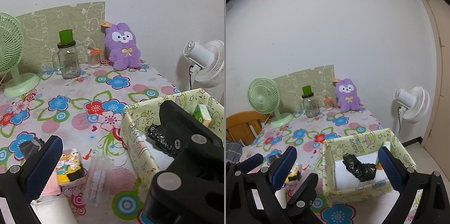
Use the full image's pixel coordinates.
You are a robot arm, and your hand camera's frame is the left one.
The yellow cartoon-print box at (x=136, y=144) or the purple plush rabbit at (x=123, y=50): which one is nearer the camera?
yellow cartoon-print box

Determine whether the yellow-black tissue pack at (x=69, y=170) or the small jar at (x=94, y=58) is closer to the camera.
yellow-black tissue pack

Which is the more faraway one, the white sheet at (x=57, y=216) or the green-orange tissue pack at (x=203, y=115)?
green-orange tissue pack

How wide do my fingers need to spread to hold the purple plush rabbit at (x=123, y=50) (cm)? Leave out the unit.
11.7

